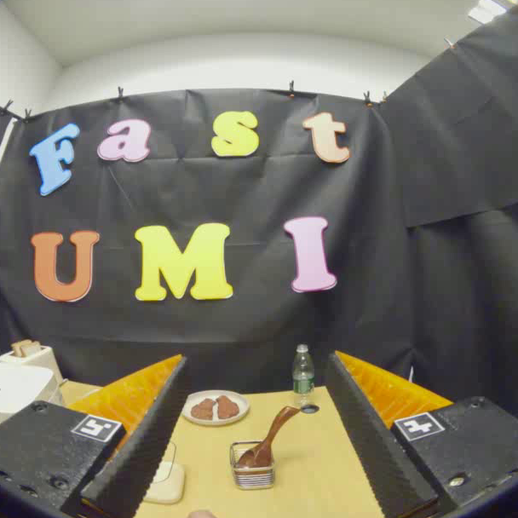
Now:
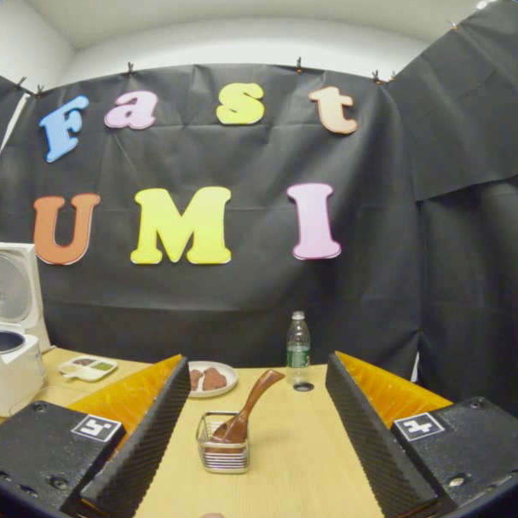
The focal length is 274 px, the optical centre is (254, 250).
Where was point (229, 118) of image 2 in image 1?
[224, 150]
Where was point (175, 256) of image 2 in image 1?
[178, 293]
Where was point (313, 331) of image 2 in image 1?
[316, 359]
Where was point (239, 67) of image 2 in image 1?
[233, 93]
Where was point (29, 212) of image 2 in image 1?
[27, 249]
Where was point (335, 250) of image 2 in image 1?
[331, 281]
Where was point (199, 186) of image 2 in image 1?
[198, 222]
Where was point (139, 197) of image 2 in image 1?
[138, 234]
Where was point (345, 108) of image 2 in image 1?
[338, 135]
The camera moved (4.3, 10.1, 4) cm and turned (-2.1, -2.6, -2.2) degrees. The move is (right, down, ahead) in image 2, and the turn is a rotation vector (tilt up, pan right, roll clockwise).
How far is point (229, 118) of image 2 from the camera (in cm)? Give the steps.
Match in image 1: (224, 150)
Lens distortion: too large to triangulate
Depth ≈ 98.7 cm
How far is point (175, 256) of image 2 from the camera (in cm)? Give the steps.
Match in image 1: (178, 293)
Lens distortion: too large to triangulate
Depth ≈ 92.0 cm
